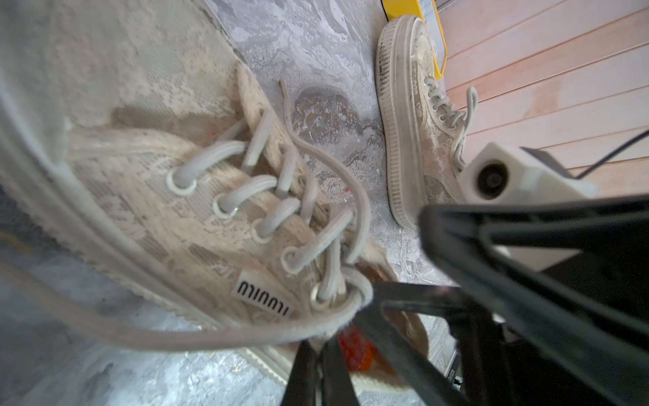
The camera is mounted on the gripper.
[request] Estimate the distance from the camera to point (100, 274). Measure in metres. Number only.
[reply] 0.10
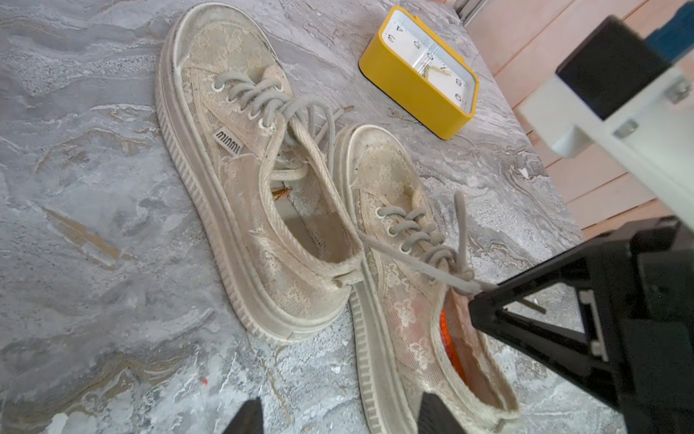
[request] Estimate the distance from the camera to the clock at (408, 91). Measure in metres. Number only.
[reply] 0.37
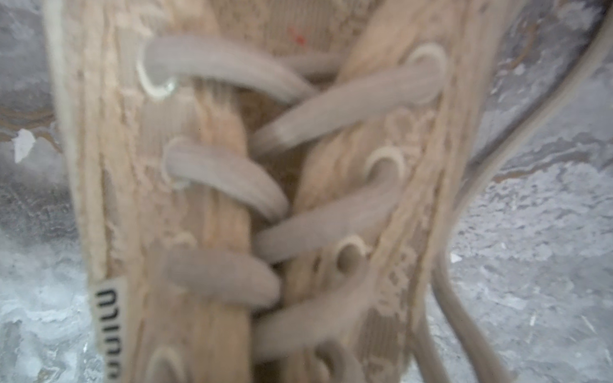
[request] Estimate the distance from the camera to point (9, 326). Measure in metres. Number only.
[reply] 0.10
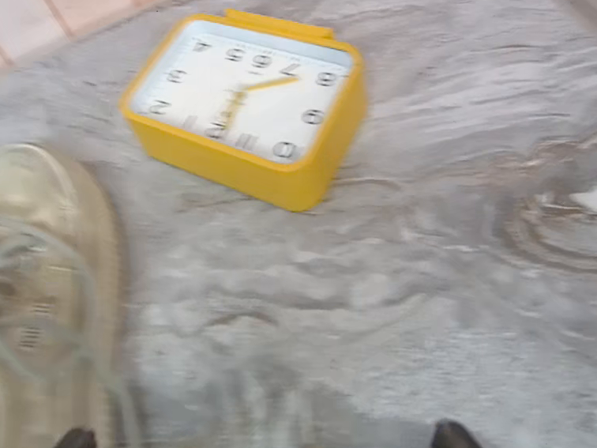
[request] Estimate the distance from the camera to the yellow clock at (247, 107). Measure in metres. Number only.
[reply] 0.34
